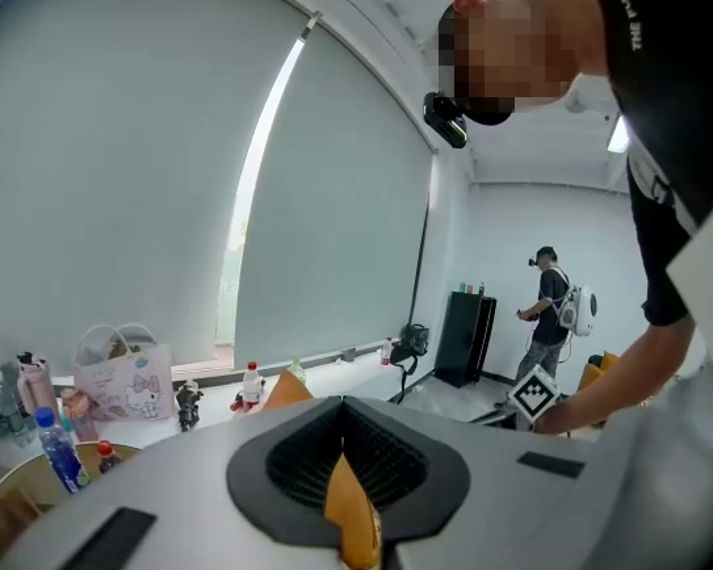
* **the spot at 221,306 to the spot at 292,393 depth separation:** 218 mm
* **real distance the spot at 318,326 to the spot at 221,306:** 497 mm
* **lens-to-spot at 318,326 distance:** 1029 mm
